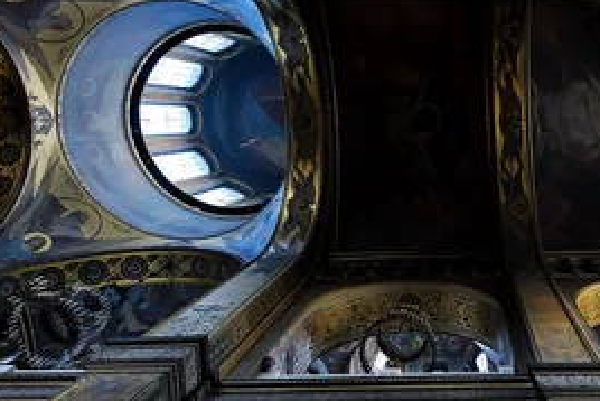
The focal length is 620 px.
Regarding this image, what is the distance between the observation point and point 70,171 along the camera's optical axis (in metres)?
11.3

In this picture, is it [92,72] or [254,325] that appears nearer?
[254,325]

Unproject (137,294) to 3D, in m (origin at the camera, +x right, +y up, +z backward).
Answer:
(-2.58, -1.53, -11.08)

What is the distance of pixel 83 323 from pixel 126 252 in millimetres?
1775

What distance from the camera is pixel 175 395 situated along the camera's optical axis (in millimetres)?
5477

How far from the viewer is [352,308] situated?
28.7 ft

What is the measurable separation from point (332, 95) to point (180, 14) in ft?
10.2

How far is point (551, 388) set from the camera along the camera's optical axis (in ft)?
16.8

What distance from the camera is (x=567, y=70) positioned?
31.8 ft

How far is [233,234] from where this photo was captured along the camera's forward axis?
11.1 m

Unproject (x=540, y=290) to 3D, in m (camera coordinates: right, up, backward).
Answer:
(3.16, -1.18, -7.83)

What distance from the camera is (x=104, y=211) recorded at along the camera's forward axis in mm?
11464

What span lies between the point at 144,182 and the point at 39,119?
2.03m

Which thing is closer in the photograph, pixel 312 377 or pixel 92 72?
pixel 312 377

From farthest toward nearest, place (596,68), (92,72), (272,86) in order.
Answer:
(272,86) > (92,72) > (596,68)

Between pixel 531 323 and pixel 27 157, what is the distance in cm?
832

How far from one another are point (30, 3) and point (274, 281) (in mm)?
6068

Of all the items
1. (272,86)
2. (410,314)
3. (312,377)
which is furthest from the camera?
(272,86)

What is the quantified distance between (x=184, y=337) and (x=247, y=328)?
113cm

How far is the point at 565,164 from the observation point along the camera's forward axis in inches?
388

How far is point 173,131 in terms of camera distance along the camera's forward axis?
13506mm

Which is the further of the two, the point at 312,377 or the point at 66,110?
the point at 66,110

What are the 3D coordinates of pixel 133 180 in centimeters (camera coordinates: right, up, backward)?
(-291, 39, -1202)
